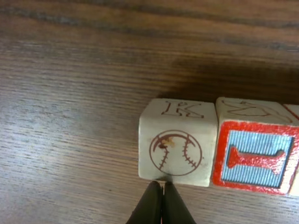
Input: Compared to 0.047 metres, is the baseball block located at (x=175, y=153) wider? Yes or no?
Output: no
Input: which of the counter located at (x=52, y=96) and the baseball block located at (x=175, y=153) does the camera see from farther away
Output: the counter
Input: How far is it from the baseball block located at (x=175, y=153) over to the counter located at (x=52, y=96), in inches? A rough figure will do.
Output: 3 inches
